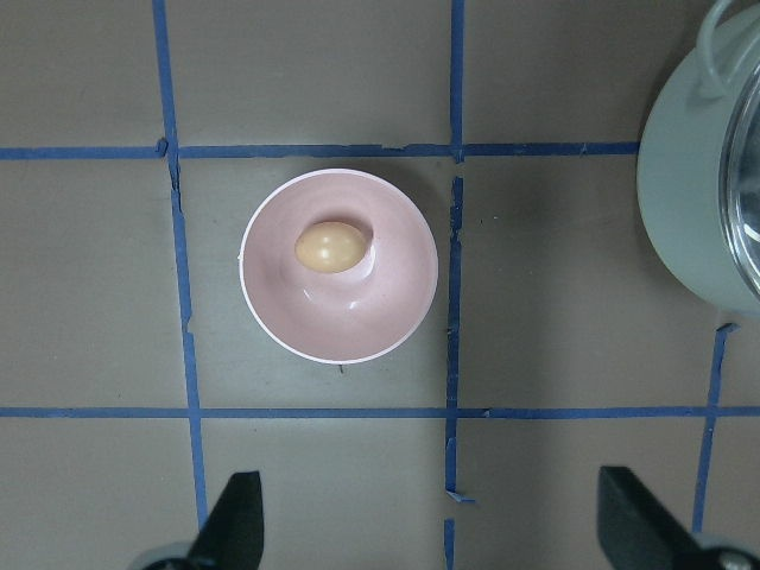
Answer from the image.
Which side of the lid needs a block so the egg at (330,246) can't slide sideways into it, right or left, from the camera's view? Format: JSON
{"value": "left"}
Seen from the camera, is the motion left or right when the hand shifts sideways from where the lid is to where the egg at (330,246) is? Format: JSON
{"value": "left"}
